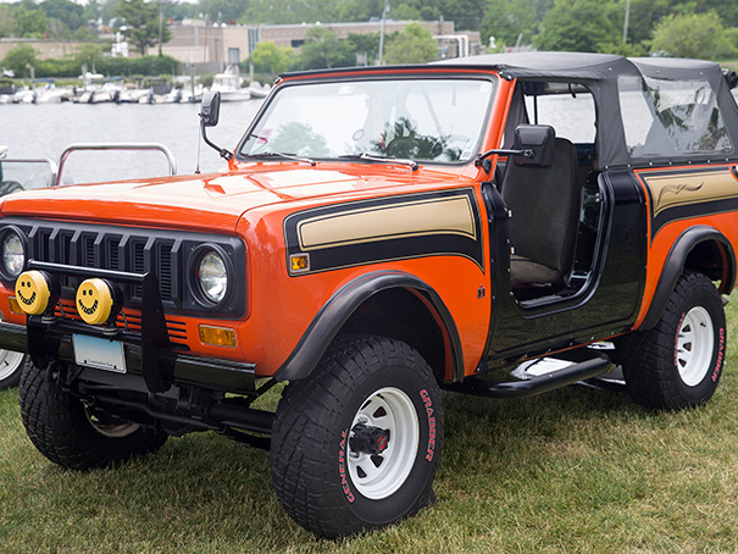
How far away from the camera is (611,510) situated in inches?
161

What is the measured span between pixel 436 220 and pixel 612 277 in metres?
1.41

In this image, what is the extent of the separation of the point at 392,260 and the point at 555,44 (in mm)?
58271

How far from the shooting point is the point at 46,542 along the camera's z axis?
3.89 m

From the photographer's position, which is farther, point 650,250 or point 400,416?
point 650,250

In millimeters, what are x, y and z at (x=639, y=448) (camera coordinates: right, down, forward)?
(1453, 919, 4872)

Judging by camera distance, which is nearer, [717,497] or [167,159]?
[717,497]

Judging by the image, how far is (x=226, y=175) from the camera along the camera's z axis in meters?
4.59

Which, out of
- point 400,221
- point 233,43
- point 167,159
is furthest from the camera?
point 233,43

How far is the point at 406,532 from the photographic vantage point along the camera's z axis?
3.83 metres

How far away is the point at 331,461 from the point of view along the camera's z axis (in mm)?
3554

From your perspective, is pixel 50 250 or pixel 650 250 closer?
pixel 50 250

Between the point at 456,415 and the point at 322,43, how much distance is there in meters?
63.0

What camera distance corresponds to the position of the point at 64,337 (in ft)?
12.4

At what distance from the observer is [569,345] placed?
481 centimetres

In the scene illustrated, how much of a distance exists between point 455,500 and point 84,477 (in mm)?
1858

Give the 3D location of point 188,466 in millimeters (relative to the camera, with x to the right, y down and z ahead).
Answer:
(-933, 981, 4721)

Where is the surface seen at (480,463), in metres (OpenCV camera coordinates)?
(0.57, 0.96, 4.68)

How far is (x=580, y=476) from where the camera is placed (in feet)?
14.7

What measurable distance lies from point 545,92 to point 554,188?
3.73 feet

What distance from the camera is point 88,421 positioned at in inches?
179

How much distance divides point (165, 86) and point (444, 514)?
3102 inches

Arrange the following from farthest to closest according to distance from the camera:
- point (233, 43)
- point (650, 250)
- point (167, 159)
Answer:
1. point (233, 43)
2. point (167, 159)
3. point (650, 250)
